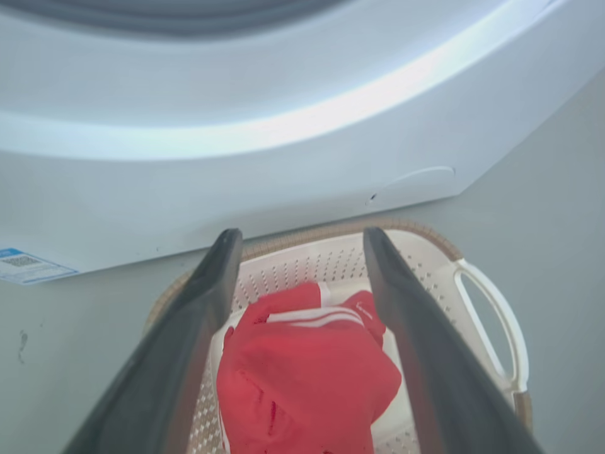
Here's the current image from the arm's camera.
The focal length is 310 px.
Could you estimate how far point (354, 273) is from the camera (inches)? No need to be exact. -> Around 15 in.
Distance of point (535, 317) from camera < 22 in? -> Yes
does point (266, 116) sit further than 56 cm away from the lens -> No
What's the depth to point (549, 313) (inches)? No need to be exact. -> Depth: 16 in.
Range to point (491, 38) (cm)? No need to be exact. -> The depth is 19 cm.
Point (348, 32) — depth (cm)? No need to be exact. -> Maybe 19 cm.
